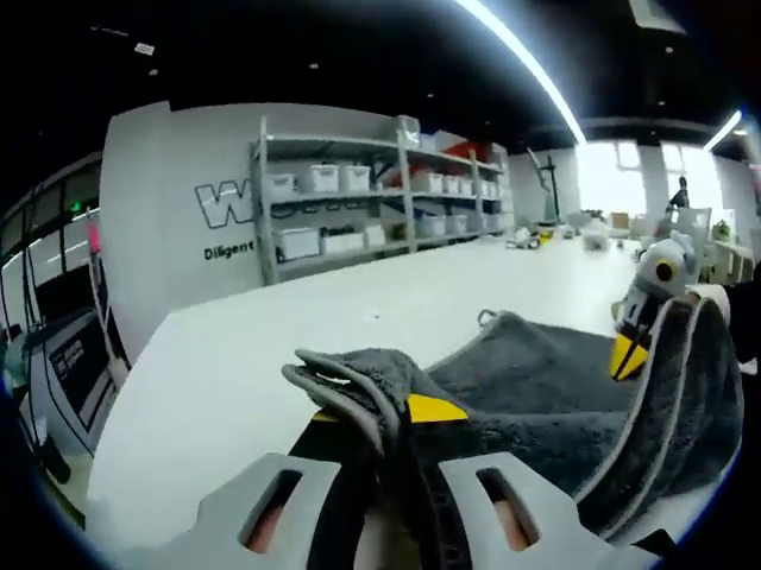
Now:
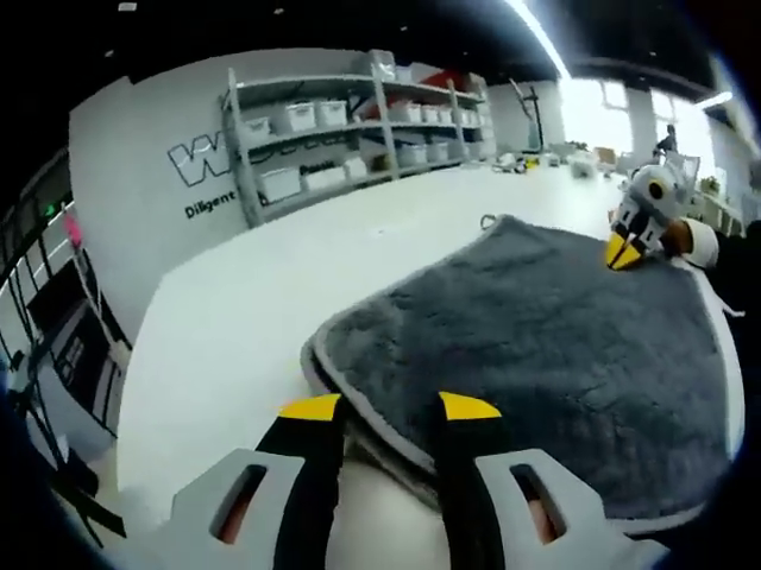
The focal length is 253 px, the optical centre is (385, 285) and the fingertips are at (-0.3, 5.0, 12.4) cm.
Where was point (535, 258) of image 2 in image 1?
[529, 372]
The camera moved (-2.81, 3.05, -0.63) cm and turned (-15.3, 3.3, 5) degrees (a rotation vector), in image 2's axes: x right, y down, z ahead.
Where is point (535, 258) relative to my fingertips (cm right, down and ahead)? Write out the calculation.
Match in image 1: (529, 372)
Lens distortion: significant, but it mostly cancels in the depth
Corrected for the turn = (529, 372) rotated by (15.3, -3.3, -5) degrees = (508, 289)
Parallax in y = 289 - 258 = 31 px
Pixels from centre = 289 - 285 = 4 px
Depth = (focal length · move down - pixels from centre · move ahead) / parallax = (253 · 3.05 - 4 · (-0.63)) / 31 = (771.65 - (-2.52)) / 31 = 774.17 / 31 = 25.0 cm
Right of the camera ≈ 17.1 cm
Down from the camera ≈ -3.0 cm
Offset = (right, down, depth) - fingertips = (17.1, -3.0, 25.0) - (-0.3, 5.0, 12.4) = (17.4, -8.0, 12.6) cm
Is that point where the fingertips would close? no
